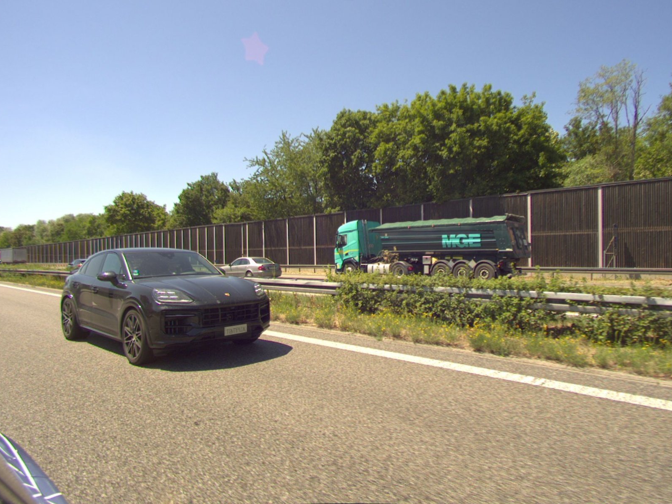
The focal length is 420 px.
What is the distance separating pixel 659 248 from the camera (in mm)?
21865

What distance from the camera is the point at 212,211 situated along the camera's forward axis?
53.4m

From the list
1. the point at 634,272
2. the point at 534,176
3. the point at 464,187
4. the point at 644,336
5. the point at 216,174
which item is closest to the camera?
the point at 644,336

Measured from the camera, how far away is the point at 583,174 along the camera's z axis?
3190 centimetres

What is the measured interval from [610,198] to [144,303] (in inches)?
976

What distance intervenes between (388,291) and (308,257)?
1252 inches

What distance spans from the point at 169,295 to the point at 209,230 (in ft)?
147

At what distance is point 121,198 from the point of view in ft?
238

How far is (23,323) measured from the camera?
9.98m

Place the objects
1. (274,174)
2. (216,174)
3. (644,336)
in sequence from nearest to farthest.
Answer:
1. (644,336)
2. (274,174)
3. (216,174)

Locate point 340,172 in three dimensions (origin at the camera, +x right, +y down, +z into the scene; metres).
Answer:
(0.40, -6.40, 34.88)

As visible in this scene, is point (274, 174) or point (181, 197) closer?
point (274, 174)

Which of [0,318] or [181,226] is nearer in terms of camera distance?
[0,318]

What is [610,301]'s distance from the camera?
6.27 metres

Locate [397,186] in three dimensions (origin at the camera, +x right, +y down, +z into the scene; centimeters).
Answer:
(502, -522, 3400)

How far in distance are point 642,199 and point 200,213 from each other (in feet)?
155

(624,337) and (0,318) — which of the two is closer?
(624,337)

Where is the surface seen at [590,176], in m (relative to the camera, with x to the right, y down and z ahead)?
(19.81, -5.70, 31.89)

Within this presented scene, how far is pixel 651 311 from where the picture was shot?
19.3 ft

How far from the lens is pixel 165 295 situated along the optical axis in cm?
852

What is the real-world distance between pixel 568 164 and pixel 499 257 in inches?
1065

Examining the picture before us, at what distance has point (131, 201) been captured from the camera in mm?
72828

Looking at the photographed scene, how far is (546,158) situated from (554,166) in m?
0.95
